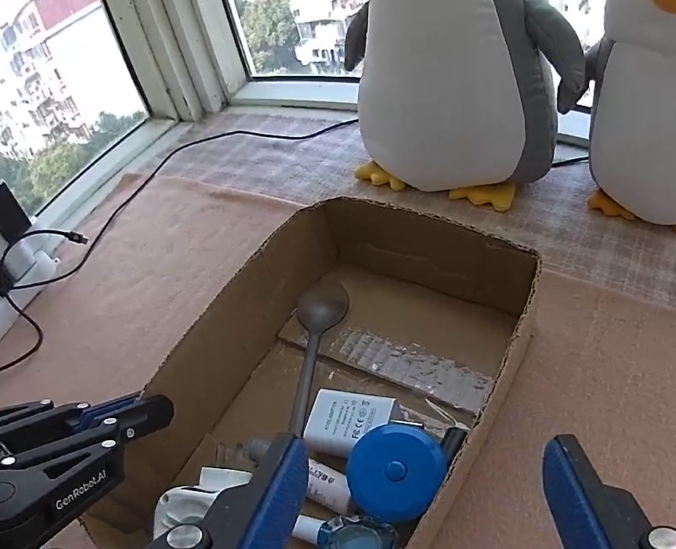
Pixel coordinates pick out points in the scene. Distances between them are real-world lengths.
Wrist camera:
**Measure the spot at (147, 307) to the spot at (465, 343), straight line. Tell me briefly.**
Estimated: 27.6 cm.

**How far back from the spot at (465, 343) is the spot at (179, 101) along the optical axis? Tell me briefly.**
Close to 35.8 cm.

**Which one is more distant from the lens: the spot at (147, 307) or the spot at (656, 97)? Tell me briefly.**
Farther: the spot at (147, 307)

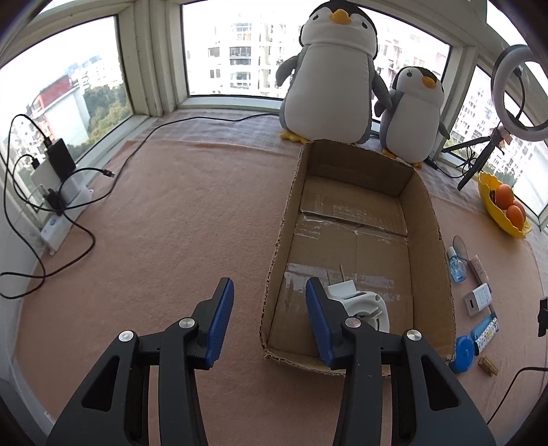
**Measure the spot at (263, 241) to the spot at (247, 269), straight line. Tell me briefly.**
Estimated: 3.9 cm.

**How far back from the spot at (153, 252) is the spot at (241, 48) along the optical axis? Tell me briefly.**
Close to 13.9 cm.

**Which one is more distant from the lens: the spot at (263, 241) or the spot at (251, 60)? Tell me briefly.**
Farther: the spot at (251, 60)

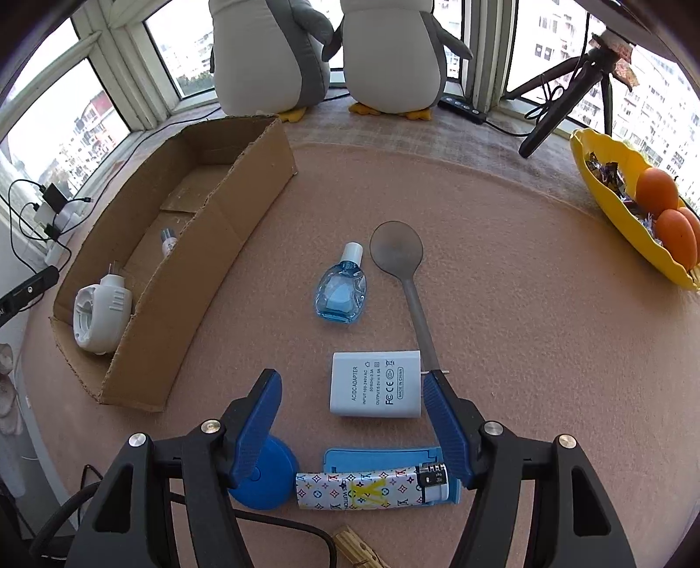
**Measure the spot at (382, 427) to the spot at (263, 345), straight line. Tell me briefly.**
Estimated: 9.1 cm.

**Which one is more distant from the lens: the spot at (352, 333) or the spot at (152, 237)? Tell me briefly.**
Farther: the spot at (152, 237)

